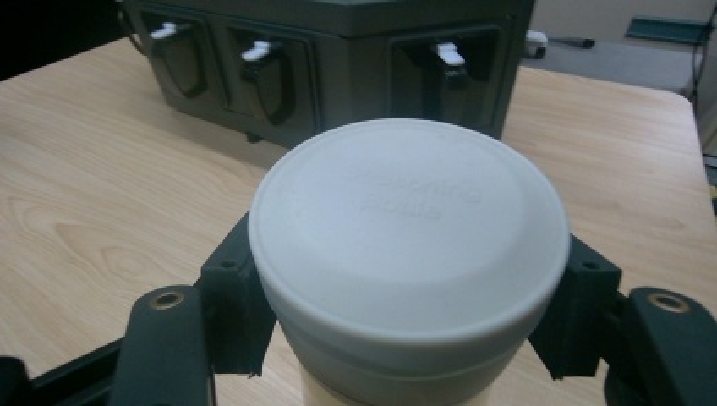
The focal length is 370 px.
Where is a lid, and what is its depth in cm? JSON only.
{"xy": [410, 232], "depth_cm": 7.0}
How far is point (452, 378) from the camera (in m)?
0.061
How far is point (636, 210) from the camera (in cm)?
31.6
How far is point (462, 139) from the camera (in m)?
0.090
